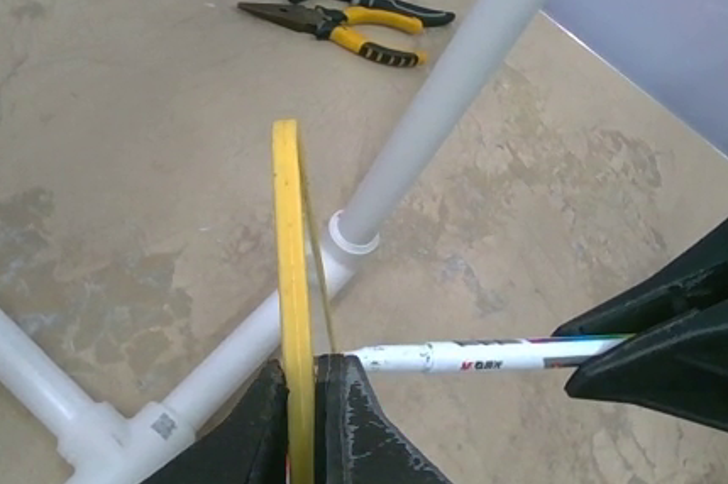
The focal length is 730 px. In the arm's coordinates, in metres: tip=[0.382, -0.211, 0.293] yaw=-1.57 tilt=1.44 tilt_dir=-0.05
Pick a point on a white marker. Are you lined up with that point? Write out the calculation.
White marker: pixel (557, 352)
Where the gripper would land if lowered straight down: (317, 369)
Gap right in the picture ≈ 0.099 m
Gap up in the picture ≈ 0.044 m
Picture right, in the arm's axes = (cos(yaw), sin(yaw)) = (cos(-1.57), sin(-1.57)) = (0.001, -1.000)
Picture up, in the arm's axes = (-sin(yaw), cos(yaw)) = (1.000, 0.001)
Move = gap right * picture right + gap up * picture up = 0.099 * (0.001, -1.000) + 0.044 * (1.000, 0.001) = (0.044, -0.099) m
Goal = tip + move = (0.382, -0.211) + (0.044, -0.099) = (0.426, -0.310) m
Length of the move = sqrt(0.044^2 + (-0.099)^2) = 0.108 m
Lined up (within 0.02 m)? 0.108 >= 0.02, so no
